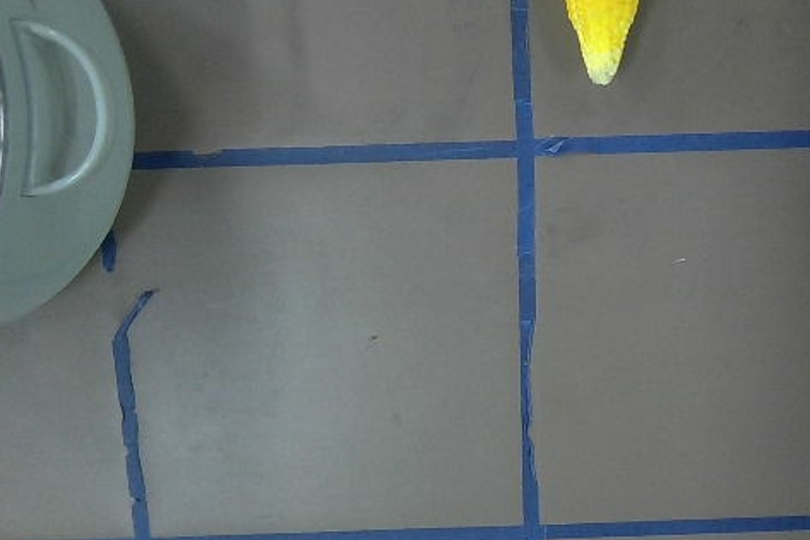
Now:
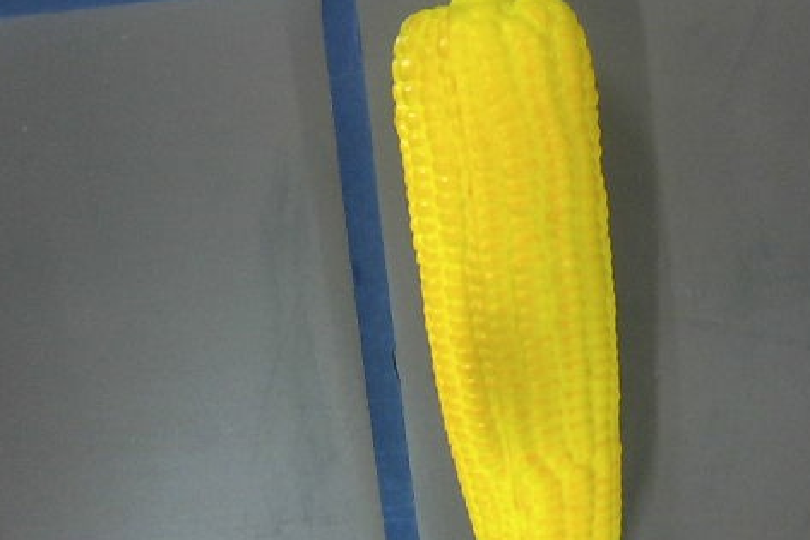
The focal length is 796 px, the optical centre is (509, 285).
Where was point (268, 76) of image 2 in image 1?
out of view
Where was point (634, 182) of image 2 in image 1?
out of view
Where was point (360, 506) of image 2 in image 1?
out of view
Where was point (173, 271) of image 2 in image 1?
out of view
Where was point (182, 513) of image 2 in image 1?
out of view
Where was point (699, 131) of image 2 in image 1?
out of view
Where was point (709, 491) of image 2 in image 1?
[686, 5]
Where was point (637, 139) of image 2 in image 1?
out of view
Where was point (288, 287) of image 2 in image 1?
out of view
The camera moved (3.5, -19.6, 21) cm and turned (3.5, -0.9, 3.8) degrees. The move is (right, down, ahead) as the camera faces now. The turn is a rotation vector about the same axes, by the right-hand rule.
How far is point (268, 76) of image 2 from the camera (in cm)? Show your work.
Same point in image 1: out of view, so can't triangulate
Depth by eye ≈ 22.1 cm
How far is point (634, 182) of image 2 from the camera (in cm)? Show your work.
Same point in image 1: out of view, so can't triangulate
Depth by eye ≈ 22.5 cm
